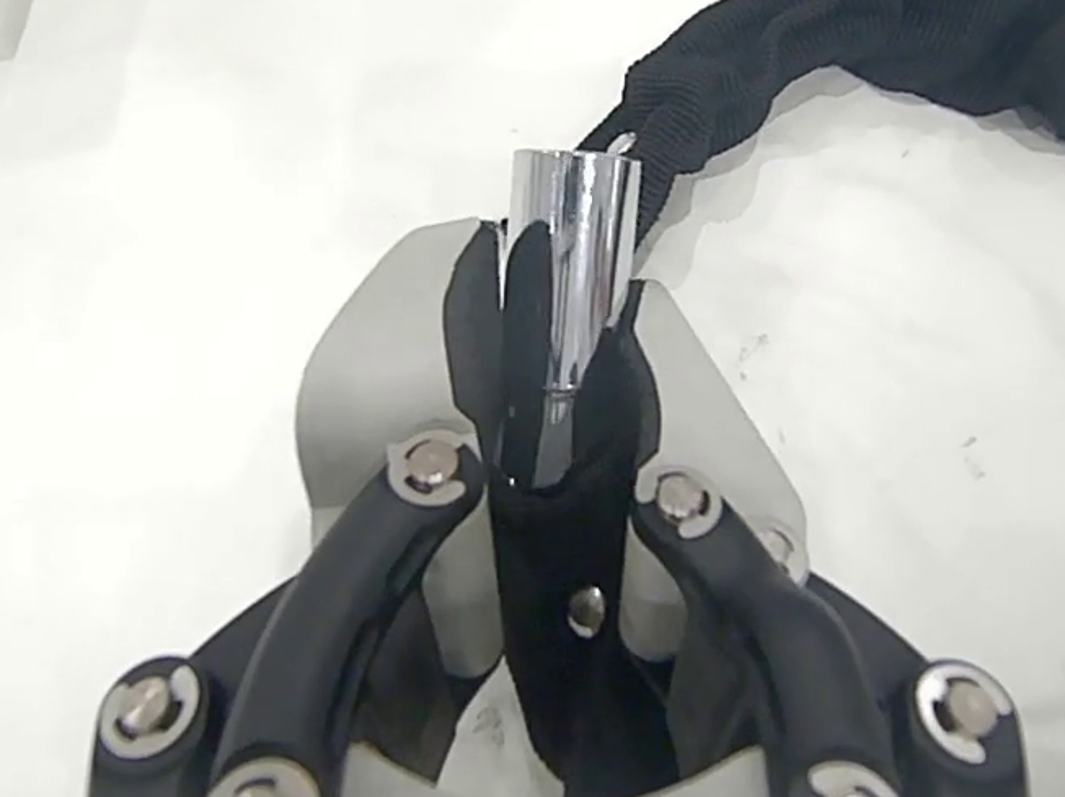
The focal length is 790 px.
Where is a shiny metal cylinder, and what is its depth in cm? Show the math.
Pixel: (571, 202)
Opposite edges: (545, 486), (579, 154)
Apparent span = √((579 − 545)² + (486 − 154)²) = 334 px
Actual span ≈ 4.9 cm
Depth = focal length × actual span / apparent span = 790 × 4.9 / 334 = 11.6 cm
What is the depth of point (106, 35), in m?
0.179
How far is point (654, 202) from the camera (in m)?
0.139
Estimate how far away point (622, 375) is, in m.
0.109
